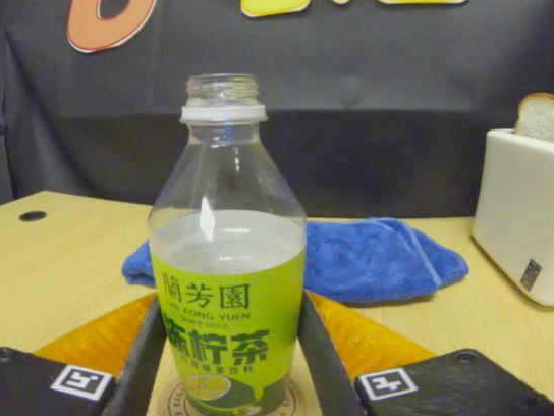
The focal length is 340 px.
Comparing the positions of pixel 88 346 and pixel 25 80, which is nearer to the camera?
pixel 88 346

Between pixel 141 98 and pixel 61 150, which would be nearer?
pixel 141 98

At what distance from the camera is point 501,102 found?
344 millimetres

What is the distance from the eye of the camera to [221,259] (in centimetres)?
10.2

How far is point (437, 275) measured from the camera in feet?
0.99

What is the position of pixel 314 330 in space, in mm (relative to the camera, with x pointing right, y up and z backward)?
(15, -55, -120)

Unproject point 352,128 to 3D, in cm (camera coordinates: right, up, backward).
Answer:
(10.7, 12.0, -42.9)

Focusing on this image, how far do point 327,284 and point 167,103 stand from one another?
1.404 feet

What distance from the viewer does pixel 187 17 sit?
1.505 ft

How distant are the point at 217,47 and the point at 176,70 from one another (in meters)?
0.09

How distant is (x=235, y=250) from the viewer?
4.08 inches

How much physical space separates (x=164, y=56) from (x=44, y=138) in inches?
19.11

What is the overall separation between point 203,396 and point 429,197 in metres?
0.42

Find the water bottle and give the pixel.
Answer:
(226, 268)

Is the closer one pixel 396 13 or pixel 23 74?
pixel 396 13

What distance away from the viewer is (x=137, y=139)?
56.5 cm

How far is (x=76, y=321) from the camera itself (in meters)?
0.25

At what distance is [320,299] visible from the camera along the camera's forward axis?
140 millimetres
